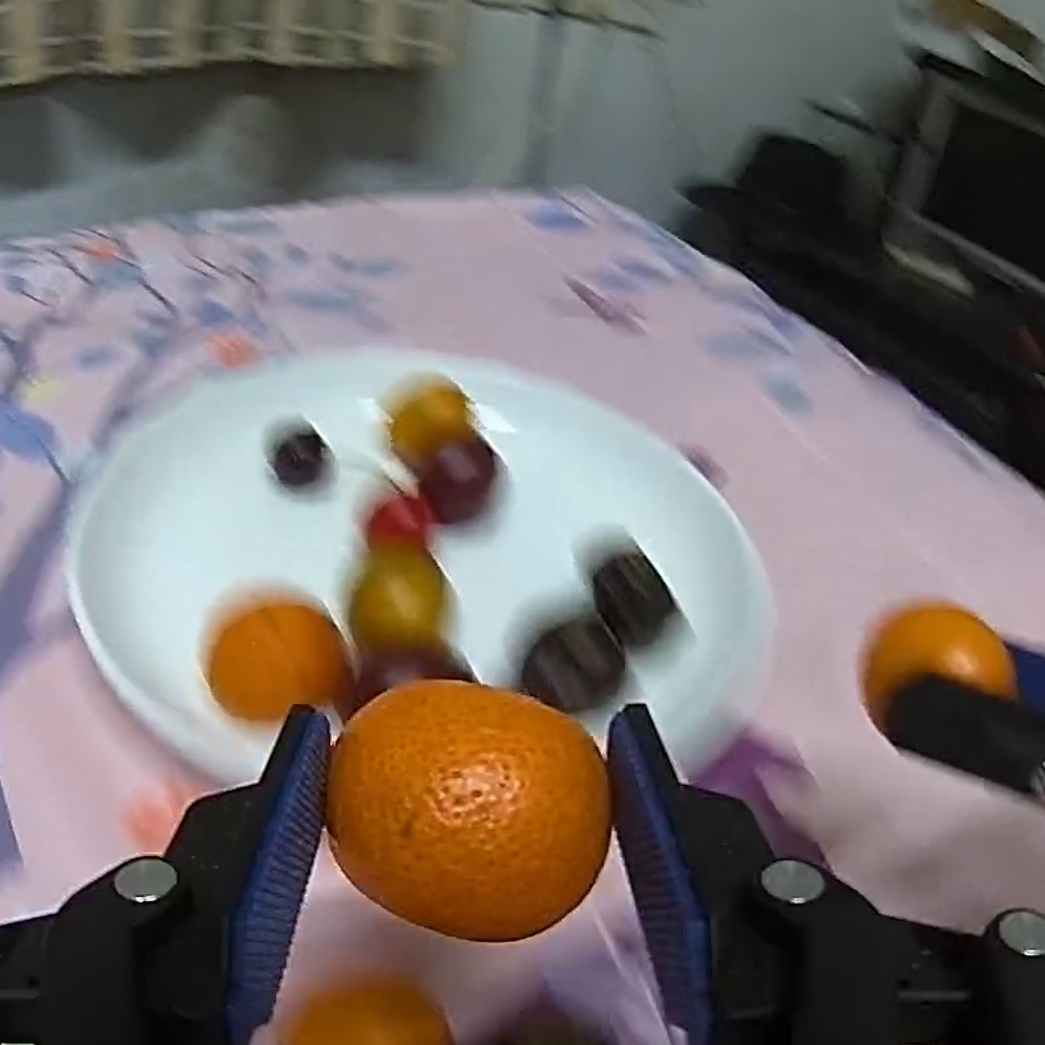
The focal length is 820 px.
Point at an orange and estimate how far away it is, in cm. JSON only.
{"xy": [465, 811], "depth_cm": 10.7}
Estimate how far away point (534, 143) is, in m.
1.17
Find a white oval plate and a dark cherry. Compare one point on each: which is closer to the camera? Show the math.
White oval plate: at (186, 519), depth ≈ 31.3 cm
Dark cherry: at (576, 662), depth ≈ 25.5 cm
Depths: 25.5 < 31.3
Closer: dark cherry
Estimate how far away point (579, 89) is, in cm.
114.1
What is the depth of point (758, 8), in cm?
116.4
